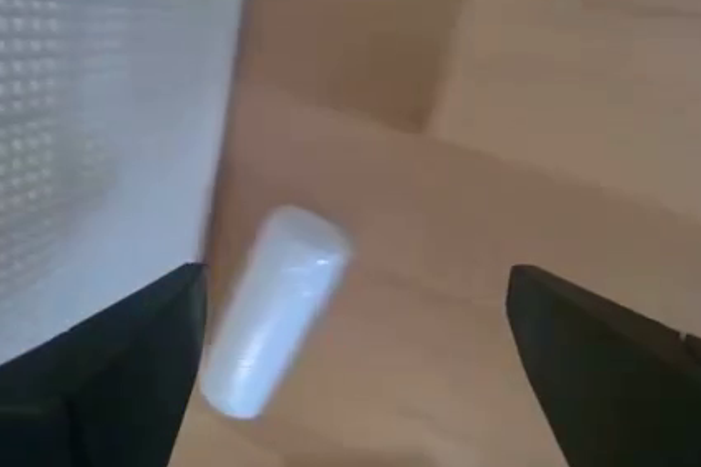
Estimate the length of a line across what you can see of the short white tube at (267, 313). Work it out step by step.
Physical size ≈ 2.8 cm
Edge pixels: (233, 297), (306, 331)
Size in the image = √((306 - 233)² + (331 - 297)²) = 81 px
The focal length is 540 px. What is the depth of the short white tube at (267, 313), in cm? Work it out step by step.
Depth = focal length · physical size / size in the image = 540 · 2.8 / 81 = 18.7 cm
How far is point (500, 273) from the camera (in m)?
0.15
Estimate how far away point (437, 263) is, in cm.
16.1
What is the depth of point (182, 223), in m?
0.17
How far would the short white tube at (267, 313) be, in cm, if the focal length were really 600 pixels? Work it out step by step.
Depth = focal length · physical size / size in the image = 600 · 2.8 / 81 = 20.7 cm
